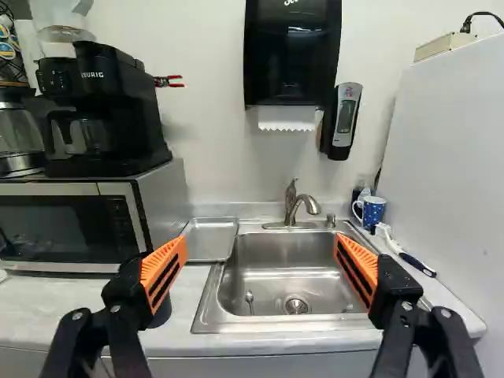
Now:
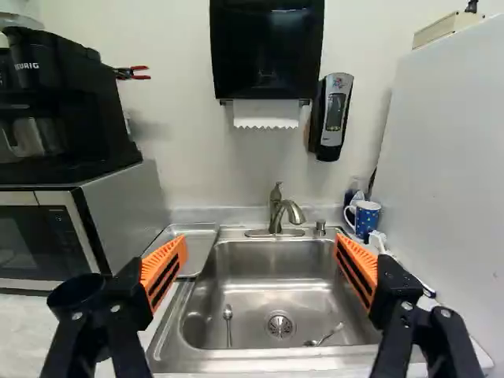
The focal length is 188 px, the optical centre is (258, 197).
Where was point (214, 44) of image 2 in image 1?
[246, 59]
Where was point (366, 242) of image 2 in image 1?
[373, 233]
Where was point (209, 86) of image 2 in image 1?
[236, 93]
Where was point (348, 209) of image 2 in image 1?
[356, 203]
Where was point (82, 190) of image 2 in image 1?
[137, 183]
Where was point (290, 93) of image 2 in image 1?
[310, 100]
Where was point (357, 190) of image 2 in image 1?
[363, 186]
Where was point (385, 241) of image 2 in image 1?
[390, 232]
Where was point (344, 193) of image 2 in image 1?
[352, 189]
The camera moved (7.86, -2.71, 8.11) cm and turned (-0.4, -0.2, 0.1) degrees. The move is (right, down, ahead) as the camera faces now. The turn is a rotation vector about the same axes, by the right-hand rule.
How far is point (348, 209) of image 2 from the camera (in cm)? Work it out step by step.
In image 1: (356, 203)
Lens distortion: small
With the camera's turn undone = (356, 203) rotated by (0.4, 0.2, -0.1) degrees = (357, 202)
Disparity in x = 357 - 348 = 9 px, too small to triangulate
Depth by eye ≈ 81.8 cm
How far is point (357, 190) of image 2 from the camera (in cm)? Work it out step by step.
In image 1: (363, 186)
Lens distortion: small
With the camera's turn undone = (363, 186) rotated by (0.4, 0.2, -0.1) degrees = (364, 184)
Disparity in x = 364 - 357 = 7 px, too small to triangulate
Depth by eye ≈ 83.7 cm
